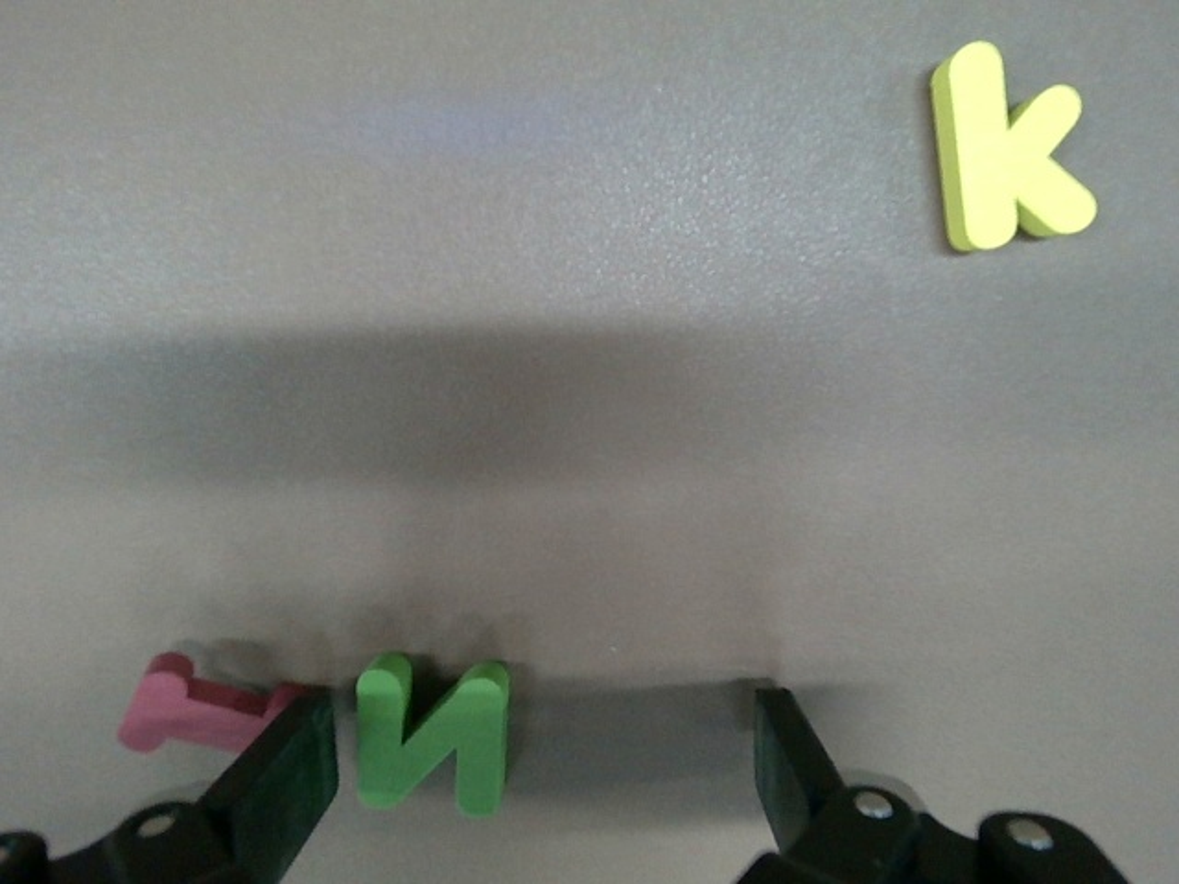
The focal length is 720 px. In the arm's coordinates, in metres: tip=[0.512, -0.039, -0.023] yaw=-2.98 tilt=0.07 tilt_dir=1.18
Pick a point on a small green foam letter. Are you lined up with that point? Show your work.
Small green foam letter: pixel (465, 726)
Spot straight below the gripper: (546, 704)
Error right in the picture: about -0.014 m
Error up in the picture: about 0.008 m (measured in the arm's xy plane; from this camera angle, the point appears below the landing spot)
Picture right, in the arm's axes = (cos(yaw), sin(yaw)) = (cos(-2.98), sin(-2.98)) = (-0.987, -0.161)
Picture up, in the arm's axes = (-sin(yaw), cos(yaw)) = (0.161, -0.987)
Move = error right * picture right + error up * picture up = -0.014 * (-0.987, -0.161) + 0.008 * (0.161, -0.987) = (0.015, -0.006) m
Target = tip + move = (0.512, -0.039) + (0.015, -0.006) = (0.527, -0.045) m
Length of the move = sqrt(0.015^2 + (-0.006)^2) = 0.016 m
Lined up (within 0.02 m)? 0.016 < 0.02, so yes
